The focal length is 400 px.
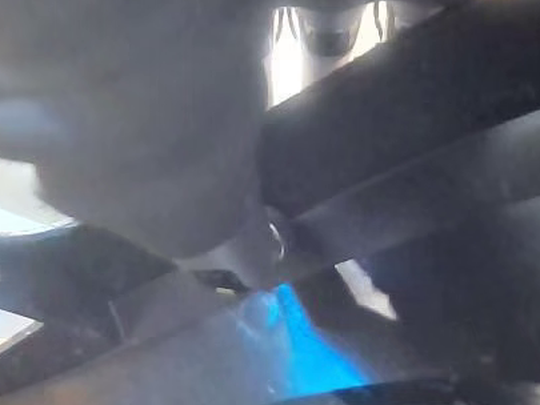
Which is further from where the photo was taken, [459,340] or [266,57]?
[459,340]

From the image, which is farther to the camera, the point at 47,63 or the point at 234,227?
the point at 234,227

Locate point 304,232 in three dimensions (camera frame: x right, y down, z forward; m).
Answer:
(0.007, 0.006, 0.077)

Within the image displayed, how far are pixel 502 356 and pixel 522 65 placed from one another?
0.169 feet

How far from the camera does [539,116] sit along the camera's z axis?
2.49 inches

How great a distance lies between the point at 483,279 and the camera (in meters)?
0.072

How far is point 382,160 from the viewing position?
2.75 inches

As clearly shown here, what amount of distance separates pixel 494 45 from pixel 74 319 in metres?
0.097

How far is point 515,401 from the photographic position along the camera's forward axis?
70 mm

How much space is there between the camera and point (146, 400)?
0.089 m

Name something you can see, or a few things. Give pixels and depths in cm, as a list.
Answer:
- housing (514, 200): 6.8 cm

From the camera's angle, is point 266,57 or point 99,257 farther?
point 99,257

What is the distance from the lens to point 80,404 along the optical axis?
94 millimetres

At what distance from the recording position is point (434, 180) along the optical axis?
0.070m

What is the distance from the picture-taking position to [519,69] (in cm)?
6.0

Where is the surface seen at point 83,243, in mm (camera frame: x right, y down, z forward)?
(-38, 8, 85)

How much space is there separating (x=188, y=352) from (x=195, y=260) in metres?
0.031
